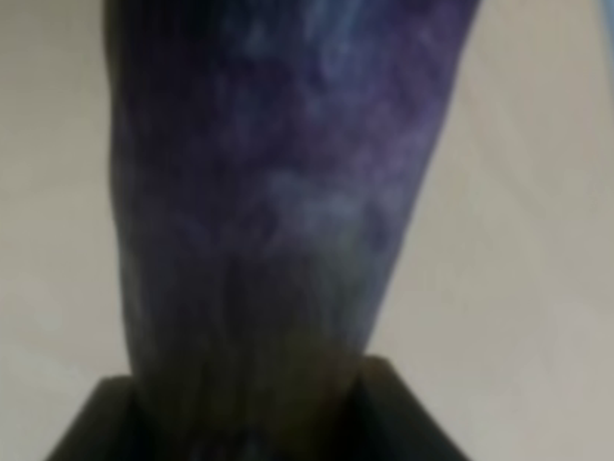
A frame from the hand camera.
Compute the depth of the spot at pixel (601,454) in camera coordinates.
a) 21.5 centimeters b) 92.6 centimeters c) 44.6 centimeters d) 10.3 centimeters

c

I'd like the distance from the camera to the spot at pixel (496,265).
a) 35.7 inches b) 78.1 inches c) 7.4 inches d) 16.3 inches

d

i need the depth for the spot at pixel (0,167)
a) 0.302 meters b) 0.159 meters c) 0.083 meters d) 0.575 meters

a

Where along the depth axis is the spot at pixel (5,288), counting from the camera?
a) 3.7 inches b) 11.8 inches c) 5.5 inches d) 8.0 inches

b

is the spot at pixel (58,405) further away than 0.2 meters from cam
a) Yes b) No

a

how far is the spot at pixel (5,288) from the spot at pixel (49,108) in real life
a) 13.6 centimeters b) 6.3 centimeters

b

